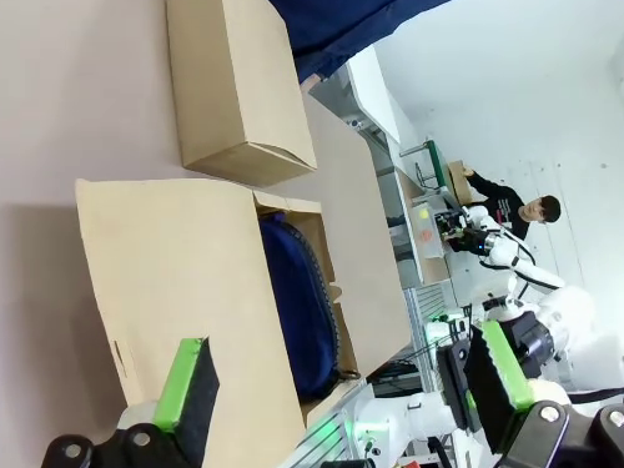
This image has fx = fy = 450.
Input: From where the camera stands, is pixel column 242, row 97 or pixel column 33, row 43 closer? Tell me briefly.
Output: Pixel column 33, row 43 is in front.
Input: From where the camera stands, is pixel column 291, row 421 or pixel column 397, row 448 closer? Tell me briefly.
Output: Pixel column 291, row 421 is in front.
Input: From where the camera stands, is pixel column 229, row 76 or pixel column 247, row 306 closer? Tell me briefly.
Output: Pixel column 247, row 306 is in front.
